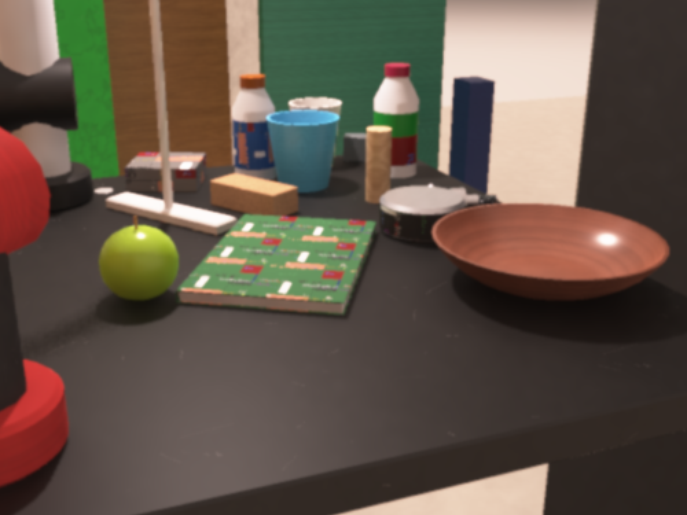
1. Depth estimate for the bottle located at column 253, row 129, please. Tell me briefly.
96.1 cm.
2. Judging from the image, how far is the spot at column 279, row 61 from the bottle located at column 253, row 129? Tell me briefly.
approx 177.0 cm
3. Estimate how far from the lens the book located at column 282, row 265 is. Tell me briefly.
About 70.0 cm.
